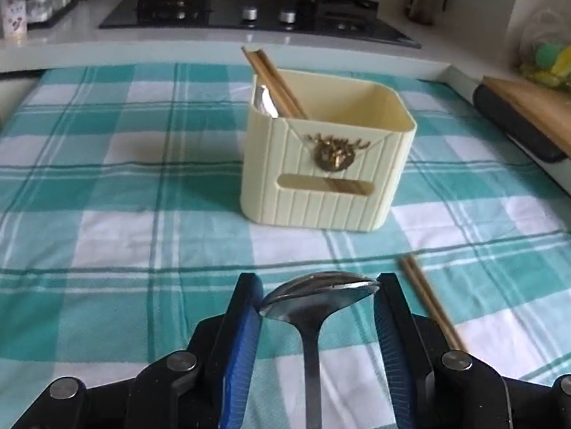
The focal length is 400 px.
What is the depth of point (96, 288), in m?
0.30
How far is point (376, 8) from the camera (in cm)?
99.7
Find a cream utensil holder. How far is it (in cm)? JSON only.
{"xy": [327, 171], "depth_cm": 37.8}
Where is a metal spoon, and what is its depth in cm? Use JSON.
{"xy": [306, 299], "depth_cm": 11.3}
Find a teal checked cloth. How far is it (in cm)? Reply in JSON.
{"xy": [100, 232], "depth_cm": 35.8}
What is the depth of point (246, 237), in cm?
39.5
